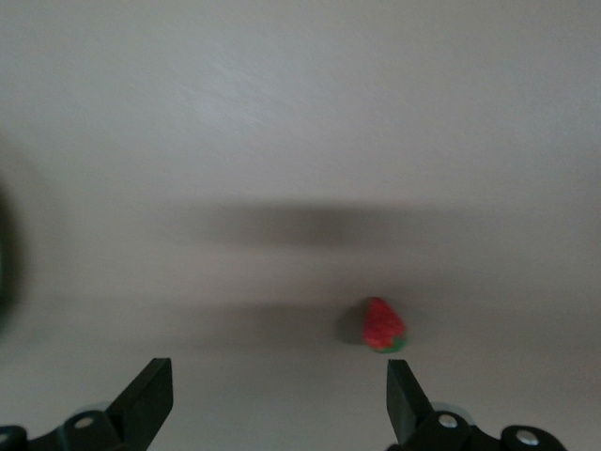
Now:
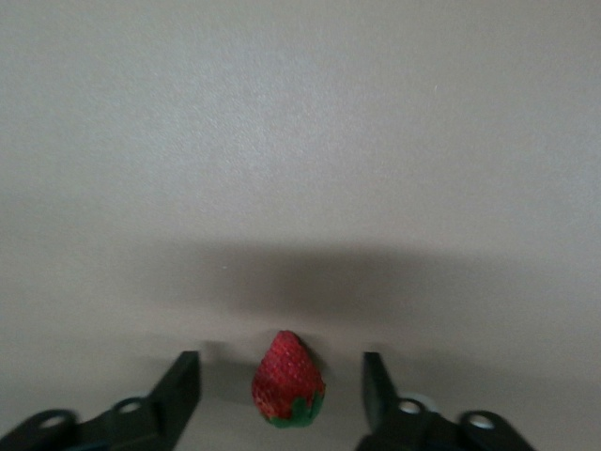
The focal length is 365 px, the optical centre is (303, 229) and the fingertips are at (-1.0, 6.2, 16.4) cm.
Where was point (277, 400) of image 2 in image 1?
[382, 338]
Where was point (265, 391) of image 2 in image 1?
[373, 334]
